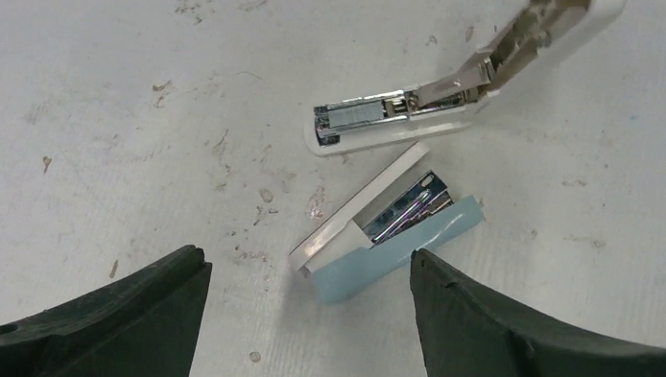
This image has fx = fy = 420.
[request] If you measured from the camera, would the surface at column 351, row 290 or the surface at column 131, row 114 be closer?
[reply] surface at column 351, row 290
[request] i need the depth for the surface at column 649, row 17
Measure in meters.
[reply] 0.266
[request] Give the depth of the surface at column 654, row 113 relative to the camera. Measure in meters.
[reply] 0.255
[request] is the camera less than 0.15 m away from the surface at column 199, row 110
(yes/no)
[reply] No
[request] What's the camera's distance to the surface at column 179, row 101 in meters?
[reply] 0.284
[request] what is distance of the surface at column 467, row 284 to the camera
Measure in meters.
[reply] 0.106
